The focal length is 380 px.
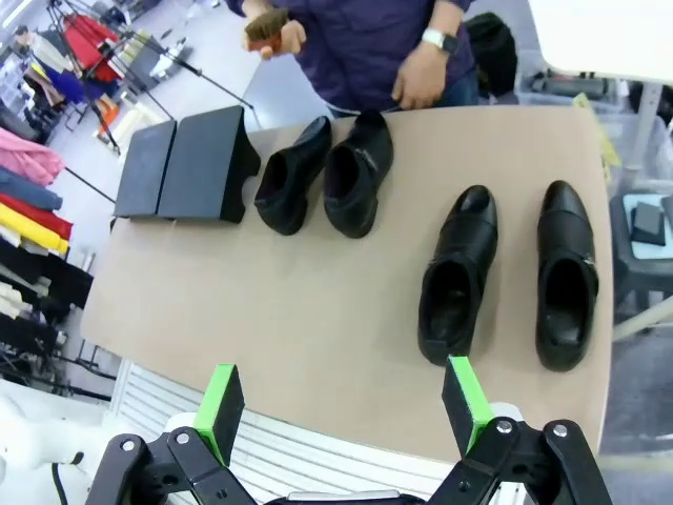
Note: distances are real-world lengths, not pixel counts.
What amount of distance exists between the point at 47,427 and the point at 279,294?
2.107 feet

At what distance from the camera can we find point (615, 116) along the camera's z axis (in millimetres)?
1337

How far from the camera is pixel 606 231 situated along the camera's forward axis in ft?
1.502

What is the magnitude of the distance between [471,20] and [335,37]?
126.0cm

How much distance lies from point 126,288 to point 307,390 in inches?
22.94

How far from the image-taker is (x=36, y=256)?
1527mm

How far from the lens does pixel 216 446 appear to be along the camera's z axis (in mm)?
99

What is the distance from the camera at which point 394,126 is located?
696 millimetres

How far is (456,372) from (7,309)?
209.2cm

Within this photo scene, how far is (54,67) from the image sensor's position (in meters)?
3.002

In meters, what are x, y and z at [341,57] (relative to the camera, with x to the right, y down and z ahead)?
(0.009, -0.406, 0.694)

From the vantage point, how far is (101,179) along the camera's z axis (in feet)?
10.769

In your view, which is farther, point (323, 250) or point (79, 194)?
point (79, 194)

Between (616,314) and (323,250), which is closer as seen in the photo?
(323,250)

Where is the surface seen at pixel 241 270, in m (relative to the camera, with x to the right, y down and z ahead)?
(-0.182, 0.020, 0.714)

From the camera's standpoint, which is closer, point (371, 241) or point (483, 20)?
point (371, 241)

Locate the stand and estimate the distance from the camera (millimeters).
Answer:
(210,164), 748 millimeters

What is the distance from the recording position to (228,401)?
12.0cm
